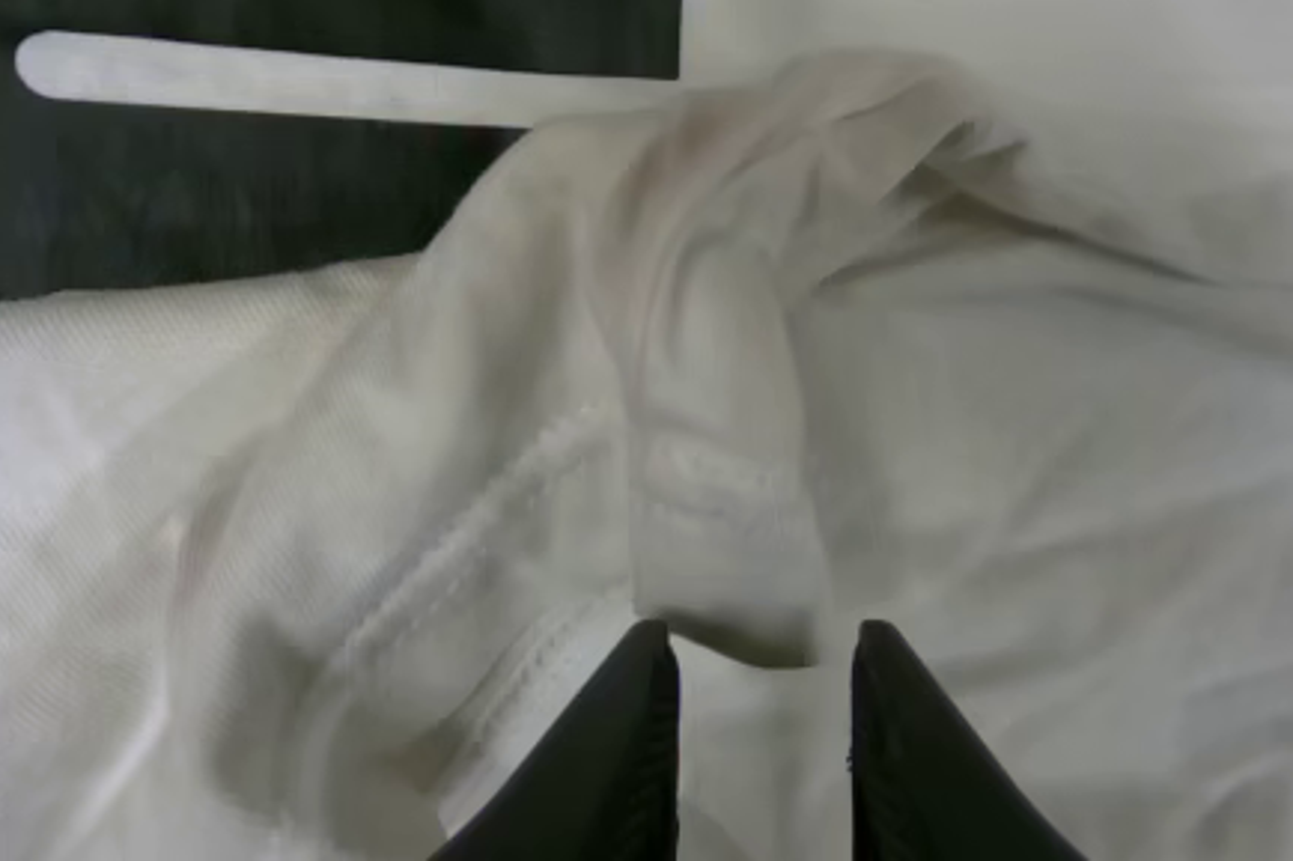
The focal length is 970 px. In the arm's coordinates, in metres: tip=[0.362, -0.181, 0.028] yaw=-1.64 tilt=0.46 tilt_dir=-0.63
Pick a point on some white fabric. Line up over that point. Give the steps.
White fabric: pixel (767, 388)
Spot straight below the gripper: (704, 573)
Error right in the picture ≈ 0.007 m
Error up in the picture ≈ 0.025 m
Picture right, in the arm's axes = (cos(yaw), sin(yaw)) = (cos(-1.64), sin(-1.64)) = (-0.069, -0.998)
Picture up, in the arm's axes = (-sin(yaw), cos(yaw)) = (0.998, -0.069)
Move = error right * picture right + error up * picture up = 0.007 * (-0.069, -0.998) + 0.025 * (0.998, -0.069) = (0.024, -0.009) m
New position = tip + move = (0.362, -0.181) + (0.024, -0.009) = (0.386, -0.190) m
Length of the move = sqrt(0.024^2 + (-0.009)^2) = 0.026 m
Lined up before moving (within 0.02 m)? 0.026 >= 0.02, so no
